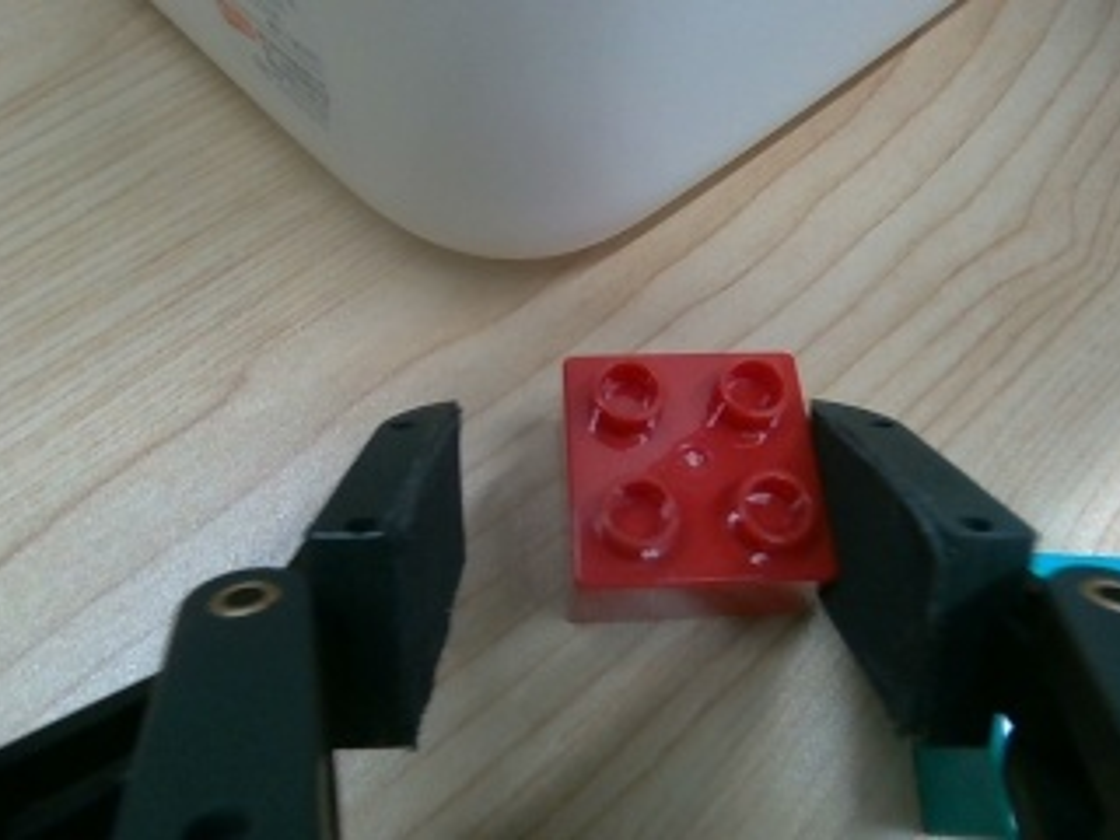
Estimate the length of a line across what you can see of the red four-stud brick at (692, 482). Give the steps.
True size ≈ 2.7 cm
Opposite edges: (568, 489), (816, 477)
Size in the image = sqrt((816 - 568)^2 + (489 - 477)^2) = 248 px
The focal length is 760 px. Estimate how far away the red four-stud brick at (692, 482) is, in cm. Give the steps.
Distance from the camera = focal length * true size / size in the image = 760 * 2.7 / 248 = 8.3 cm
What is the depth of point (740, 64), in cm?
10.7
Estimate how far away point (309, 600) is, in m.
0.067
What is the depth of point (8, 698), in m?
0.098
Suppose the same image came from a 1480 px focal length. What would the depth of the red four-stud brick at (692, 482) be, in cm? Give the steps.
Distance from the camera = focal length * true size / size in the image = 1480 * 2.7 / 248 = 16.1 cm
